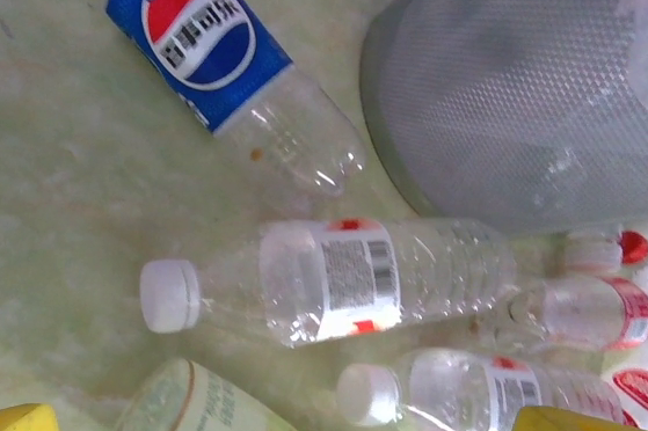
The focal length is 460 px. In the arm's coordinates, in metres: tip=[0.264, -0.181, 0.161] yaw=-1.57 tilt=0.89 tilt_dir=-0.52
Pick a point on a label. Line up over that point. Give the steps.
Label: at (194, 27)
Going straight down, the gripper lands at: (125, 379)
Error right in the picture ≈ 0.004 m
Error up in the picture ≈ 0.158 m
Picture right, in the arm's axes = (cos(yaw), sin(yaw)) = (cos(-1.57), sin(-1.57)) = (0.001, -1.000)
Picture up, in the arm's axes = (-sin(yaw), cos(yaw)) = (1.000, 0.001)
Move = error right × picture right + error up × picture up = 0.004 × (0.001, -1.000) + 0.158 × (1.000, 0.001) = (0.158, -0.004) m
Goal = tip + move = (0.264, -0.181) + (0.158, -0.004) = (0.422, -0.185) m
Length of the move = √(0.158² + (-0.004)²) = 0.158 m
Lined up already (within 0.02 m)? 0.158 ≥ 0.02, so no
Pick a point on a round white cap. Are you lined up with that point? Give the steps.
Round white cap: at (168, 282)
Going straight down, the gripper lands at: (125, 379)
Error right in the picture ≈ 0.005 m
Error up in the picture ≈ 0.041 m
Picture right, in the arm's axes = (cos(yaw), sin(yaw)) = (cos(-1.57), sin(-1.57)) = (0.001, -1.000)
Picture up, in the arm's axes = (-sin(yaw), cos(yaw)) = (1.000, 0.001)
Move = error right × picture right + error up × picture up = 0.005 × (0.001, -1.000) + 0.041 × (1.000, 0.001) = (0.041, -0.005) m
Goal = tip + move = (0.264, -0.181) + (0.041, -0.005) = (0.305, -0.186) m
Length of the move = √(0.041² + (-0.005)²) = 0.041 m
Lined up (within 0.02 m)? 0.041 ≥ 0.02, so no
